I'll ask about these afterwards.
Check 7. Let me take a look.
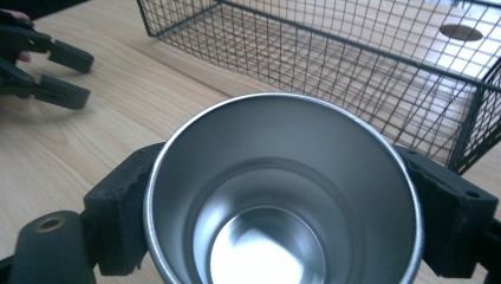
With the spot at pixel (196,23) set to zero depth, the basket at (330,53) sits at -0.070 meters.
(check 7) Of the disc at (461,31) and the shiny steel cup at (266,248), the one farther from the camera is the disc.
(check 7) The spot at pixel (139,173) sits 0.072 meters from the camera.
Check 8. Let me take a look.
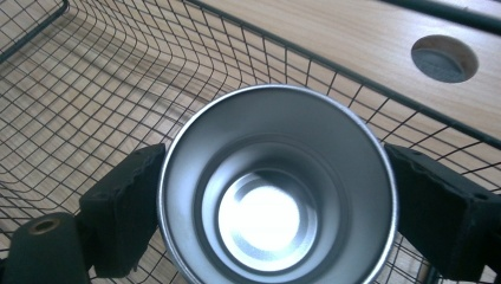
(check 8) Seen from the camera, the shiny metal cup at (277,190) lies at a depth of 0.108 meters.
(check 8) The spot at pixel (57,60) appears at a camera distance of 0.229 meters.
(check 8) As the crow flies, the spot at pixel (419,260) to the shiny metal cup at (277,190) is 0.105 meters.
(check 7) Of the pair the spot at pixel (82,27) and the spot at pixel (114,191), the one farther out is the spot at pixel (82,27).
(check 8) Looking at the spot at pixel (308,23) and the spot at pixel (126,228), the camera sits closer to the spot at pixel (126,228).
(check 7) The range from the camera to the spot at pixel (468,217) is 0.061 meters.
